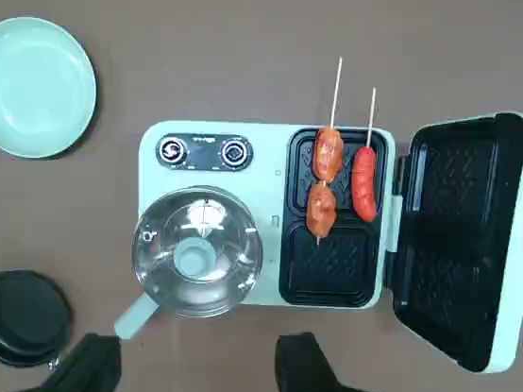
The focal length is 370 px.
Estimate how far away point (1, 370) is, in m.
0.629
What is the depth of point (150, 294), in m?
0.434
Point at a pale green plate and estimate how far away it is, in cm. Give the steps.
Position in the image: (28, 76)
Edge pixels: (29, 18), (29, 157)
Size in the image = 157 − 18 = 139 px
True size ≈ 20.0 cm
Distance = focal length × true size ÷ size in the image = 370 × 20.0 ÷ 139 = 53.2 cm
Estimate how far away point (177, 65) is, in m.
0.544
